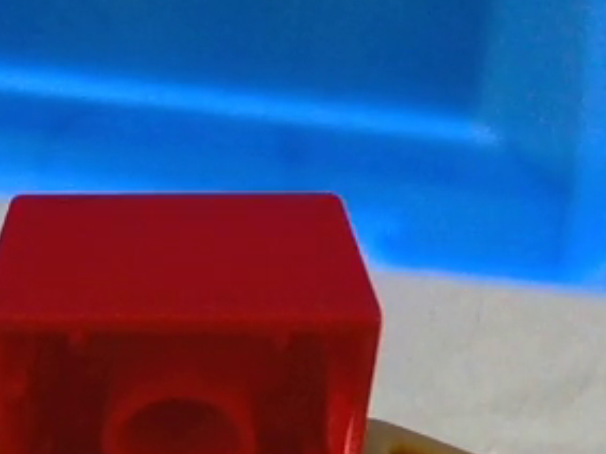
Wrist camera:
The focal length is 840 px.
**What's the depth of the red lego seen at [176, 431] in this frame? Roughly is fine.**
3 inches

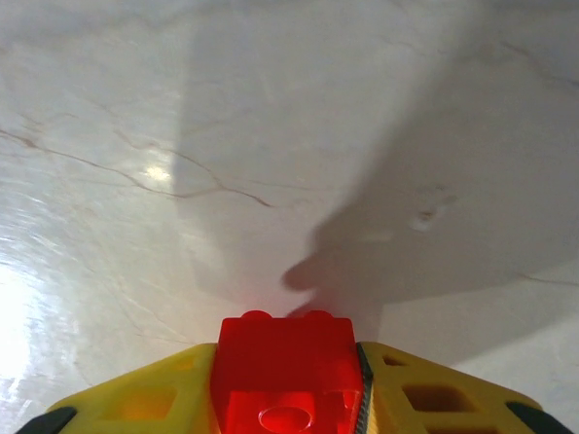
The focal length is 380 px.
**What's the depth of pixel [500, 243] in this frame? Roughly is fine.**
4 inches

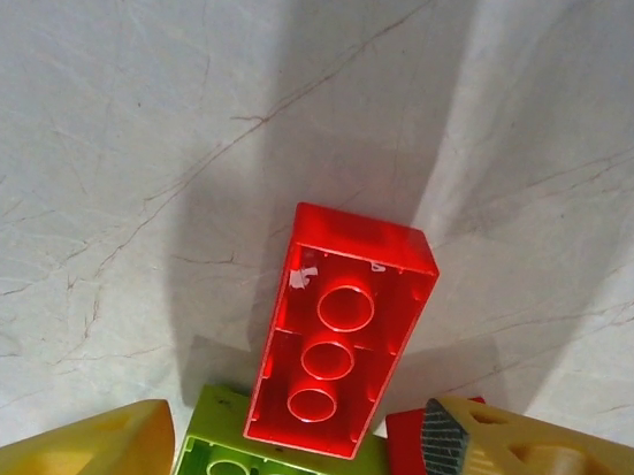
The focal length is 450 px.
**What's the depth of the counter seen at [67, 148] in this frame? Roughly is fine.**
4 inches

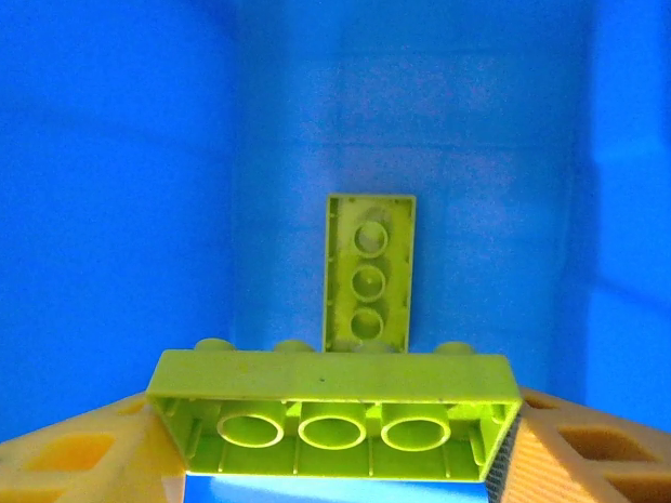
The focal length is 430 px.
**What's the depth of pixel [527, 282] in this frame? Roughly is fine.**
6 inches

